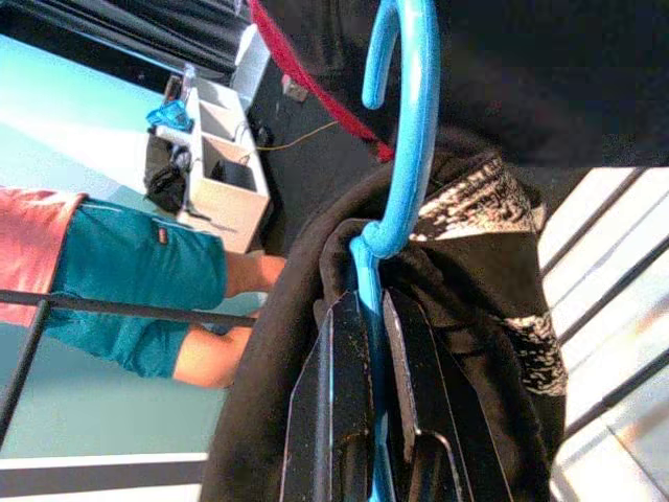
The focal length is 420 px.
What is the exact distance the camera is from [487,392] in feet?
0.37

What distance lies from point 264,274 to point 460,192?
3.528 ft

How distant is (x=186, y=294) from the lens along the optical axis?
99.3 centimetres

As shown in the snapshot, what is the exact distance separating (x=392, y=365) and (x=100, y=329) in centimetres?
100.0

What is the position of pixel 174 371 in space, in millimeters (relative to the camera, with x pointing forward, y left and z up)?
(1015, 387, -307)

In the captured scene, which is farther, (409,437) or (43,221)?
(43,221)

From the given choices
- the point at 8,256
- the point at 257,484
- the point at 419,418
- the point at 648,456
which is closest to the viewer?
the point at 419,418

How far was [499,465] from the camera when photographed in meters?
0.06

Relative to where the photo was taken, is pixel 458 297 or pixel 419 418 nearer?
pixel 419 418

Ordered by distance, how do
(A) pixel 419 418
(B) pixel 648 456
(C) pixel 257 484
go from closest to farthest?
(A) pixel 419 418 < (C) pixel 257 484 < (B) pixel 648 456

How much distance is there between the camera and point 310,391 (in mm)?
74

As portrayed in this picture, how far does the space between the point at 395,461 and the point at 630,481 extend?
0.80 m

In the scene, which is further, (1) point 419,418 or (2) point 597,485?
(2) point 597,485

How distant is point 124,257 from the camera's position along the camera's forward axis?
0.92 metres

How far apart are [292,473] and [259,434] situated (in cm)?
5.4

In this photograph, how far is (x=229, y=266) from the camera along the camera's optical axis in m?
1.08

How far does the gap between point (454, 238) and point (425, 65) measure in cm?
6.2

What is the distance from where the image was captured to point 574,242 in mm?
800

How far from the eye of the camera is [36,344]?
51.2 centimetres

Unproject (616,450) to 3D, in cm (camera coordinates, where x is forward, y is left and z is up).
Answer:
(66.8, -45.2, -32.9)

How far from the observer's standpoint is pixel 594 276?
75.2 centimetres

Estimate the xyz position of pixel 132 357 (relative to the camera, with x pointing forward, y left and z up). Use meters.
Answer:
(0.973, 0.469, -0.261)

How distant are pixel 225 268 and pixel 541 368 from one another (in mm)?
984
